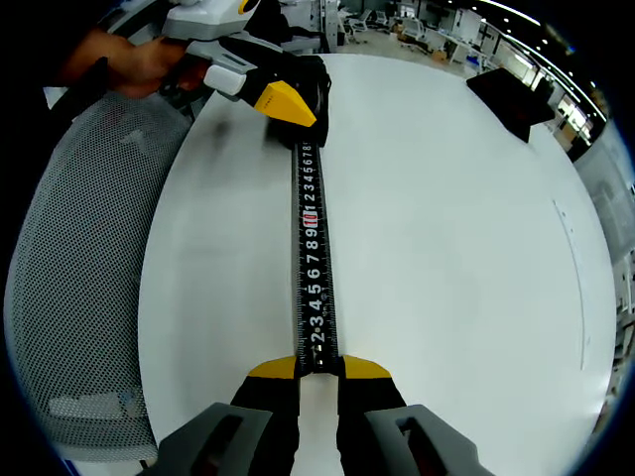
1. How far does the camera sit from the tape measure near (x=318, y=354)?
Around 106 mm.
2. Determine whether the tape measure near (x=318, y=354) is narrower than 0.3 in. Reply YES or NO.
NO
